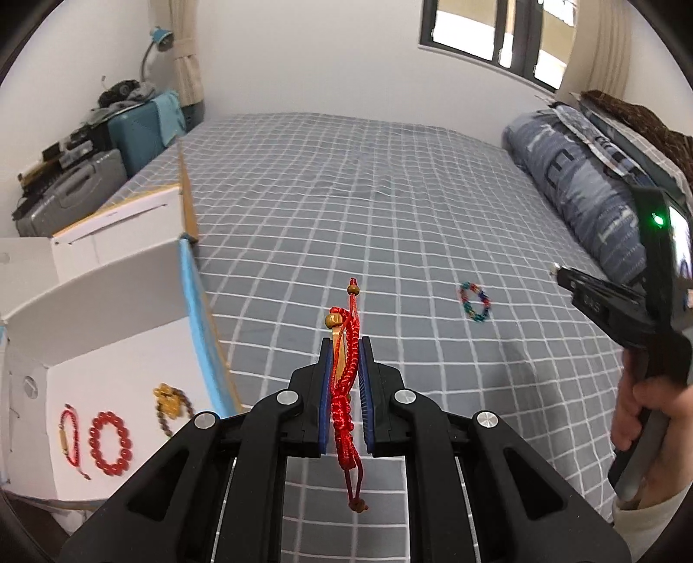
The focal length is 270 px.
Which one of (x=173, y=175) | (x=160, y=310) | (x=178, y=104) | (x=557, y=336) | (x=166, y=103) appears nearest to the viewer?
(x=160, y=310)

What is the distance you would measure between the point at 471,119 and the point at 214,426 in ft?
4.256

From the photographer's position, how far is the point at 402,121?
0.977 meters

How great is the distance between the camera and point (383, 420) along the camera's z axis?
69 mm

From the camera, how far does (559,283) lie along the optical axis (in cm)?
20.4

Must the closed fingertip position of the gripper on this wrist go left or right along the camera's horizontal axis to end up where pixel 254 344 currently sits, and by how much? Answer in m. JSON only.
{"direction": "left", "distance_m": 0.107}

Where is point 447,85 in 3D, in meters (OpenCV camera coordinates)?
(0.431, -0.837, 0.827)

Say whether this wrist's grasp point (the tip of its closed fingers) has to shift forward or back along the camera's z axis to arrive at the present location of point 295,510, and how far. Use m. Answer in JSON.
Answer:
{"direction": "forward", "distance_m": 0.043}

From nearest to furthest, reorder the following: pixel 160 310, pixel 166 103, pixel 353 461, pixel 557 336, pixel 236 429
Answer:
pixel 236 429
pixel 353 461
pixel 160 310
pixel 557 336
pixel 166 103

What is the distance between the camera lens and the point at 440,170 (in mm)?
767

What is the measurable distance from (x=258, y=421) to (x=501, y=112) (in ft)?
4.410

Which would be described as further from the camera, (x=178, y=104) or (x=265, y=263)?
(x=178, y=104)

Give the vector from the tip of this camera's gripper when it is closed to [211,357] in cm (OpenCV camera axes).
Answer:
(-9.8, 1.9, 4.4)

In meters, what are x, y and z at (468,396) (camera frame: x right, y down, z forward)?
(0.144, 0.129, 0.267)

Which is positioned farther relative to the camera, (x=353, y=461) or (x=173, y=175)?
(x=173, y=175)

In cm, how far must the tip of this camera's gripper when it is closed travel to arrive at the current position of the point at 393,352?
19.0

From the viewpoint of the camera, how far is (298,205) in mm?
546

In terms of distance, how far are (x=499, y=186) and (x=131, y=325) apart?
1023 mm

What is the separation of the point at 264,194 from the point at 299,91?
0.701 meters

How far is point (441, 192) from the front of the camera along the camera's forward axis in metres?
0.669

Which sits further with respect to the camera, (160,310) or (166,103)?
(166,103)

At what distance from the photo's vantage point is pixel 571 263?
495mm

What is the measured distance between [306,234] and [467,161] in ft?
2.389

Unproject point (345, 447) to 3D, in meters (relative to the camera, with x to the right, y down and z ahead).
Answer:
(0.000, 0.062, 0.088)

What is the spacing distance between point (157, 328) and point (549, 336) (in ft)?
1.915

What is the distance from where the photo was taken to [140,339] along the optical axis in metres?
0.274

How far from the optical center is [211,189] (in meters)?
0.590
